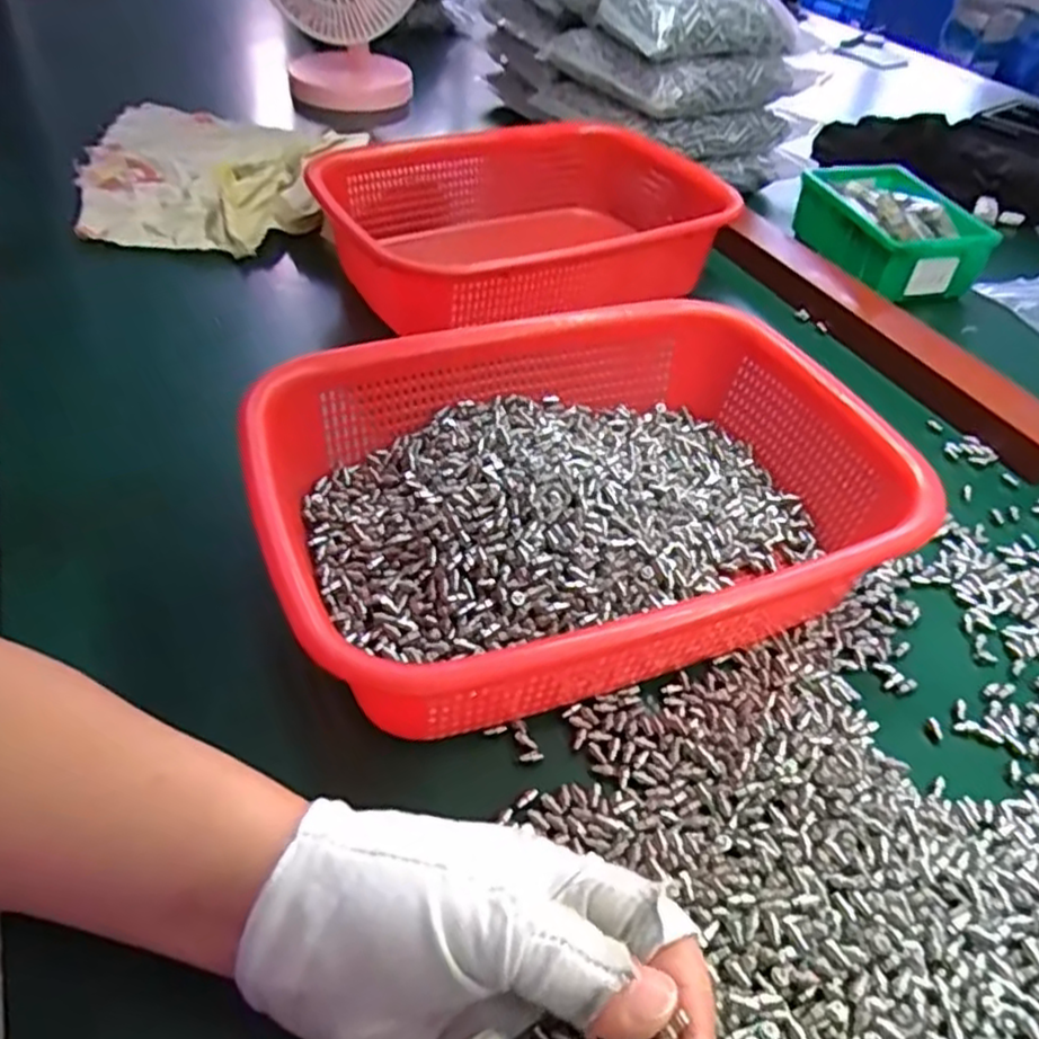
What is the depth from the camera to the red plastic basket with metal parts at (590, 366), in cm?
37.4
